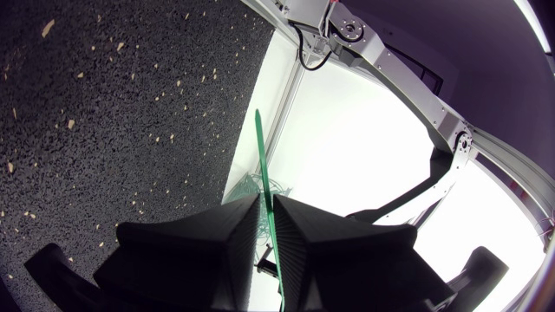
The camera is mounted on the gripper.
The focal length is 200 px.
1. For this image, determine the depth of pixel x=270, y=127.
~72.8 cm
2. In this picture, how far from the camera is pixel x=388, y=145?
~66.0 cm
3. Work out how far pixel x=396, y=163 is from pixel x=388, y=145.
~9.0 cm
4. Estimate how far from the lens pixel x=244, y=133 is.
~46.8 cm
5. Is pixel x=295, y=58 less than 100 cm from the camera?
yes
